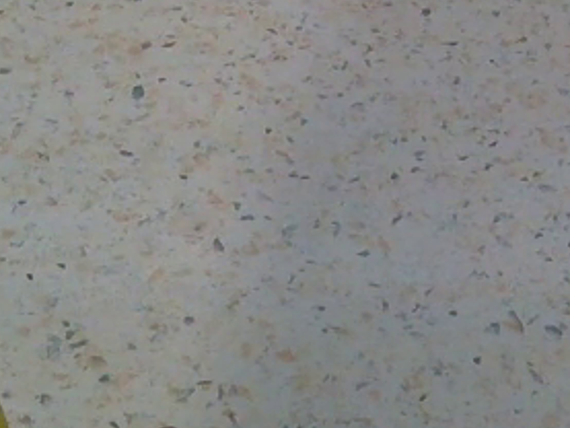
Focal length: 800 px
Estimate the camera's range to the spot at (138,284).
around 19.5 cm
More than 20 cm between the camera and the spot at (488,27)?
yep
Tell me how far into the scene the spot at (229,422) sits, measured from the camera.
around 17.5 cm
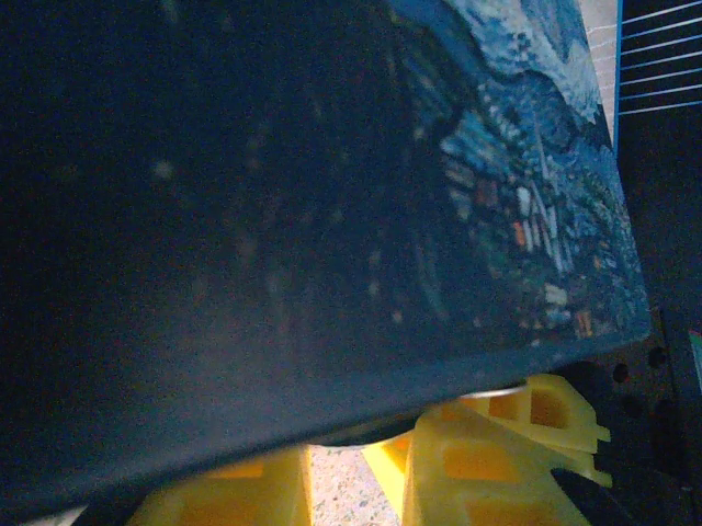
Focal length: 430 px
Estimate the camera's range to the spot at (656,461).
around 11.2 cm
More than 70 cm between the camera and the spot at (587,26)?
nope
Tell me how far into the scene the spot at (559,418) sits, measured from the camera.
around 11.8 cm
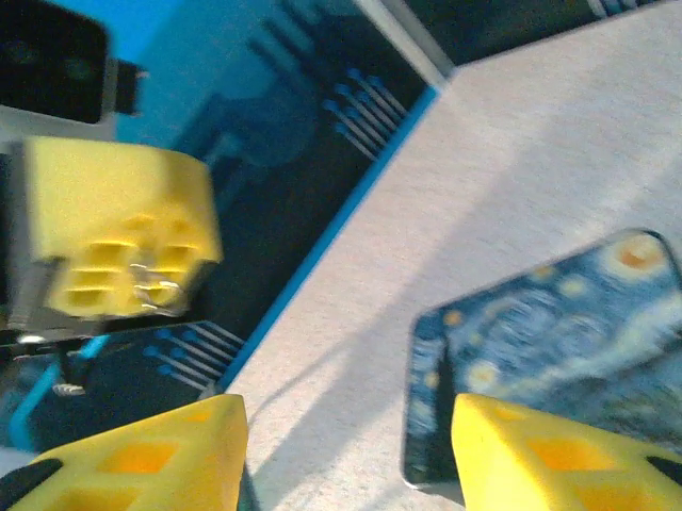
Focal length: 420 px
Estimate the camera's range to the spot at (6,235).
around 13.8 cm
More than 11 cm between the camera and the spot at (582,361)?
yep
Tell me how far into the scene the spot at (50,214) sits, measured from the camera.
around 10.4 cm
